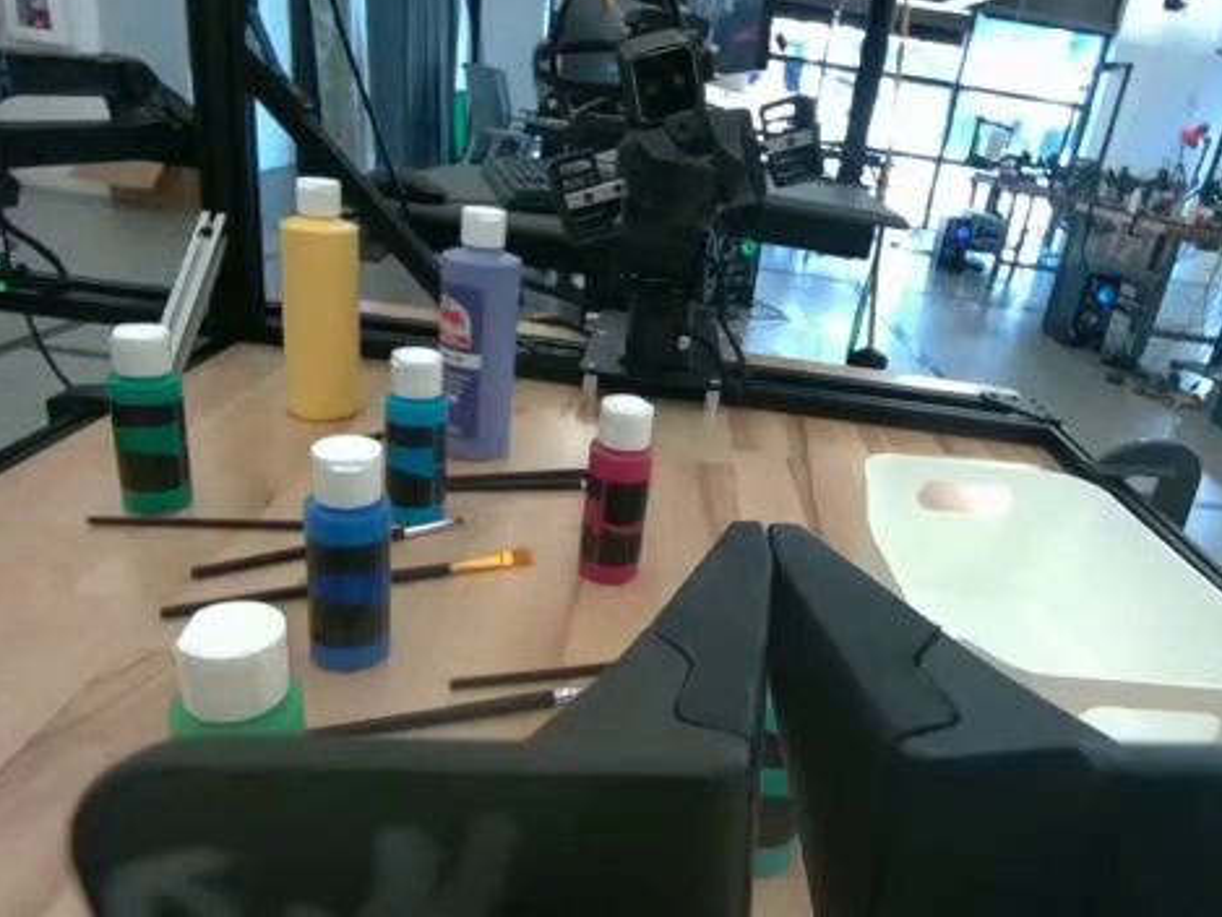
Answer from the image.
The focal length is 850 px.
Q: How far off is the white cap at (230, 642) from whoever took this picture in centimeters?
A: about 23.0 cm
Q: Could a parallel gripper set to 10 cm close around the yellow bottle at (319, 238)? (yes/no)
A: yes
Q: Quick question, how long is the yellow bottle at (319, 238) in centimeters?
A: about 16.4 cm
